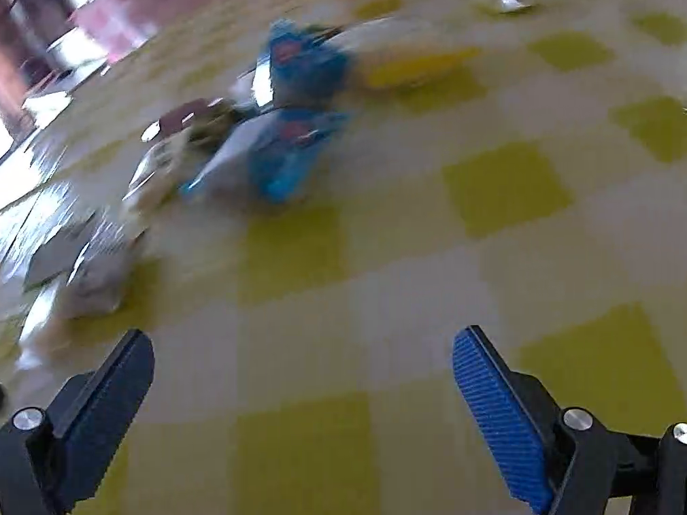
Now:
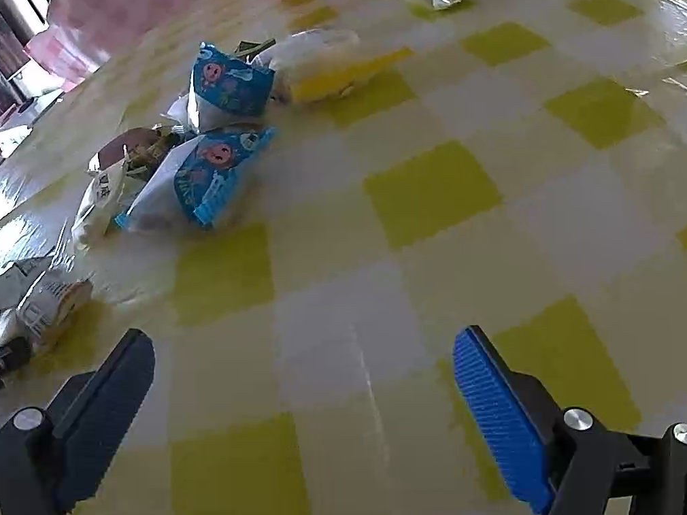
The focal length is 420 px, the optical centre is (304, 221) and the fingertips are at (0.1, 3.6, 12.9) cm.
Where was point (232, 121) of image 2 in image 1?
[304, 100]
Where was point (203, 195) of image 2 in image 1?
[275, 171]
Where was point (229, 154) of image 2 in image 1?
[304, 133]
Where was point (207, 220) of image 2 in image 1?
[279, 197]
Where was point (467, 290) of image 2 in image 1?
[540, 285]
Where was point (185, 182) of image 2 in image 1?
[259, 157]
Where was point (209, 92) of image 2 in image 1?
[283, 69]
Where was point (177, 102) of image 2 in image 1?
[241, 78]
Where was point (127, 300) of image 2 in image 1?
[186, 272]
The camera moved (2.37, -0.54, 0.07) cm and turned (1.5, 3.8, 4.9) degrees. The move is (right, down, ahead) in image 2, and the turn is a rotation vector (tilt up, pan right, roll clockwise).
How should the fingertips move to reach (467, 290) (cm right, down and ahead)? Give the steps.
In image 1: (540, 285)
Lens distortion: too large to triangulate
Depth by eye ≈ 15.2 cm
Right of the camera ≈ 6.3 cm
Down from the camera ≈ 2.7 cm
Offset = (right, down, depth) - fingertips = (6.3, 2.7, 15.2) - (0.1, 3.6, 12.9) = (6.2, -0.9, 2.3) cm
Between the fingers? no
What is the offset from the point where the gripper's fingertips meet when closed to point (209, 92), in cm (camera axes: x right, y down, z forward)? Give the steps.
In image 1: (283, 69)
Lens distortion: too large to triangulate
Depth by eye ≈ 27.0 cm
Right of the camera ≈ -6.5 cm
Down from the camera ≈ -8.8 cm
Offset = (right, down, depth) - fingertips = (-6.5, -8.8, 27.0) - (0.1, 3.6, 12.9) = (-6.6, -12.4, 14.1) cm
Between the fingers? no
